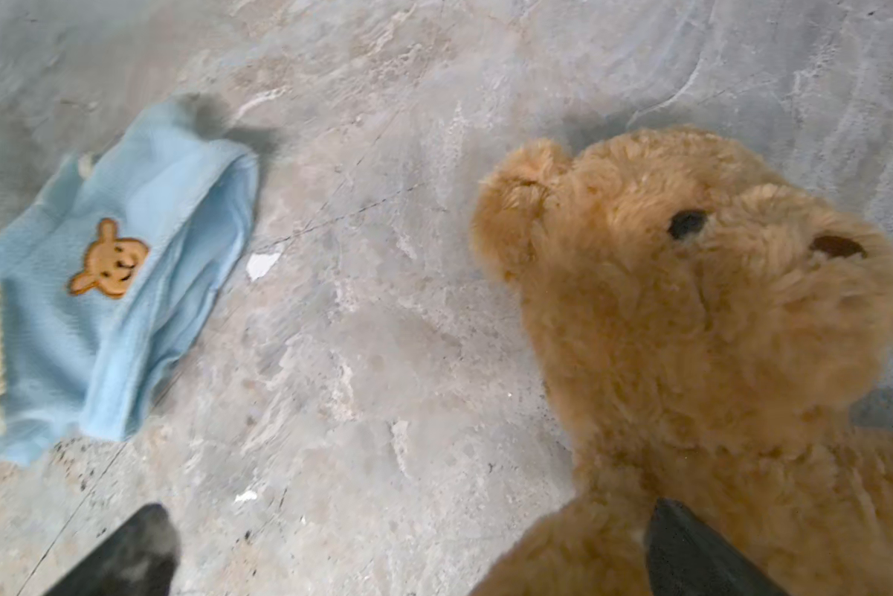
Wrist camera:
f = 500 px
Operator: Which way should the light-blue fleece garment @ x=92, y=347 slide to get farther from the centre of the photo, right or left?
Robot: left
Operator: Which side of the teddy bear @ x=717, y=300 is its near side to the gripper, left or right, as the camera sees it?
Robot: left
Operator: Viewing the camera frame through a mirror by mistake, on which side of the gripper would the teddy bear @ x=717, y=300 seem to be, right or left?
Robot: left
